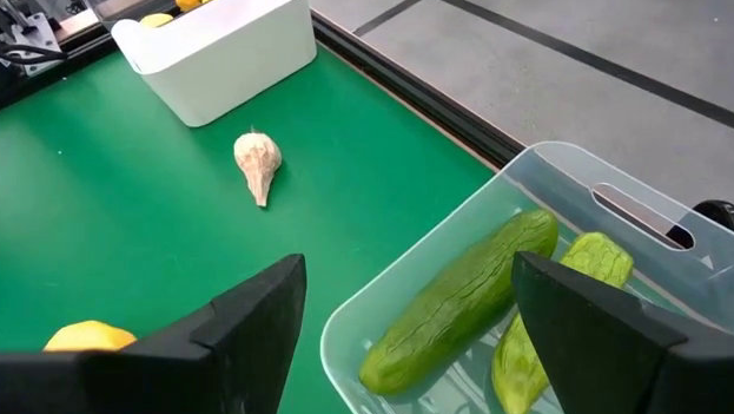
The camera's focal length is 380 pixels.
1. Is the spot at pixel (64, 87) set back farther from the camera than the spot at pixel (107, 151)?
yes
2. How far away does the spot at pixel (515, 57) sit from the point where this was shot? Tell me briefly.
Looks like 163 cm.
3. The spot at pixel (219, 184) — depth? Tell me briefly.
38 cm or so.
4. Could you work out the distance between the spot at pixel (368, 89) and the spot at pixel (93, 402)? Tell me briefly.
About 41 cm, straight-line.
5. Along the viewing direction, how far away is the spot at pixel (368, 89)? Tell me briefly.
Roughly 42 cm from the viewpoint.
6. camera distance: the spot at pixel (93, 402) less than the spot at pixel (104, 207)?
yes
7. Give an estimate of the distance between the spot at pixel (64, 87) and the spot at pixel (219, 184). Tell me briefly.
Best guess: 35 cm.
